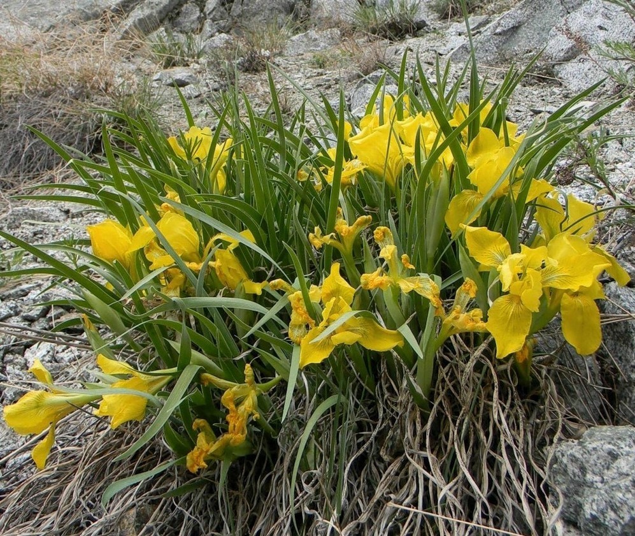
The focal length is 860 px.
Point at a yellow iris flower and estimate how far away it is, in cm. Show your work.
Pixel: (43, 412)
Edge pixels: (33, 460), (52, 380)
Span in pixels = √((52 − 33)² + (460 − 380)²) = 82 px
True span ≈ 6.1 cm
Depth = focal length × true span / span in pixels = 860 × 6.1 / 82 = 64.0 cm
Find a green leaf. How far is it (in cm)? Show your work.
Pixel: (306, 439)
Edge pixels: (292, 509), (332, 394)
Span in pixels = √((332 − 292)² + (509 − 394)²) = 122 px
True span ≈ 8.8 cm
Depth = focal length × true span / span in pixels = 860 × 8.8 / 122 = 62.0 cm
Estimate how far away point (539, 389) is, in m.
0.65
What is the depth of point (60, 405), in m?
0.63
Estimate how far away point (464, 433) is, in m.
0.62
